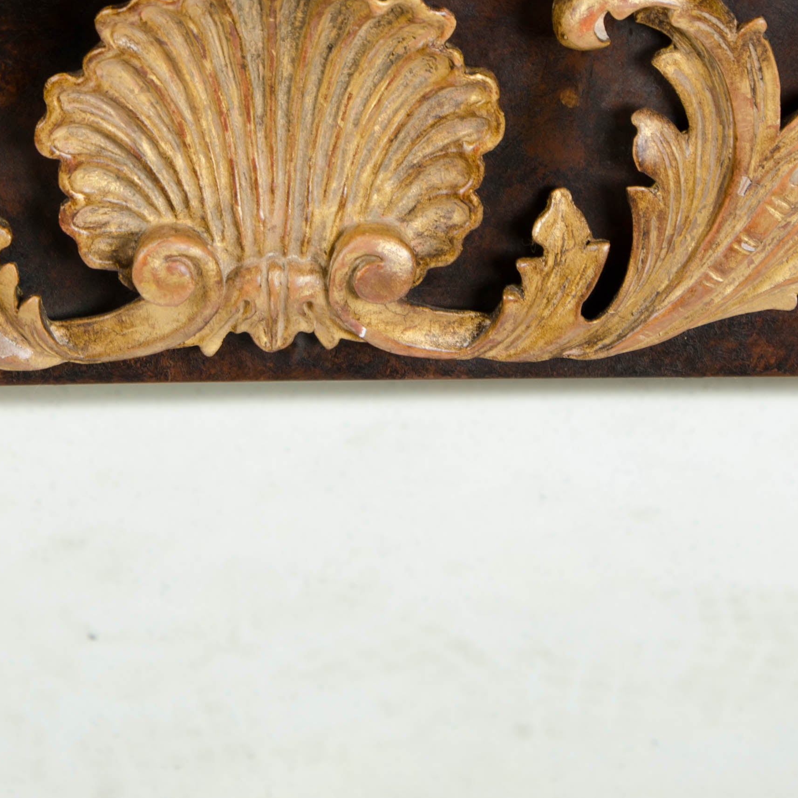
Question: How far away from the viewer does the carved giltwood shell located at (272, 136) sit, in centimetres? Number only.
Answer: 98.0

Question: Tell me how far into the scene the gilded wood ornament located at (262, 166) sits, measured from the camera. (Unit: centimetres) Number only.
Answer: 98.5

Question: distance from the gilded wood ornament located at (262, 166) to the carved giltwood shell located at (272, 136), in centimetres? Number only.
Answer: 1.1

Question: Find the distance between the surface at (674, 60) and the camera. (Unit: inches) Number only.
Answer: 38.1

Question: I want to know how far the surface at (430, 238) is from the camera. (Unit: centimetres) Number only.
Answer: 100.1

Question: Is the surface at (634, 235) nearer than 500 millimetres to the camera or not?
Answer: Nope

